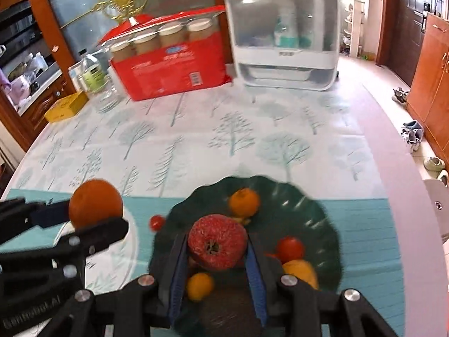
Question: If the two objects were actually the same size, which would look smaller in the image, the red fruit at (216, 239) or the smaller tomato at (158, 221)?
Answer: the smaller tomato

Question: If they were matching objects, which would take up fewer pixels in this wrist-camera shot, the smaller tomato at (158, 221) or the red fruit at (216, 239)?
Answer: the smaller tomato

